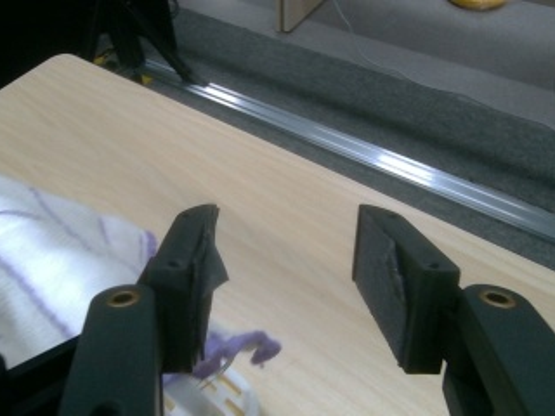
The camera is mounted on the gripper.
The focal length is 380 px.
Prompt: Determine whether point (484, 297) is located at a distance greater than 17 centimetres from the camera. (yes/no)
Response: No.

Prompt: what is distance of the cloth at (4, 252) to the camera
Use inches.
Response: 5.0 inches.

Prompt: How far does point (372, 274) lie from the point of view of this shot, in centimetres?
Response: 9.5 centimetres.

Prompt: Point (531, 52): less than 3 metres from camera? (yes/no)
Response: Yes.

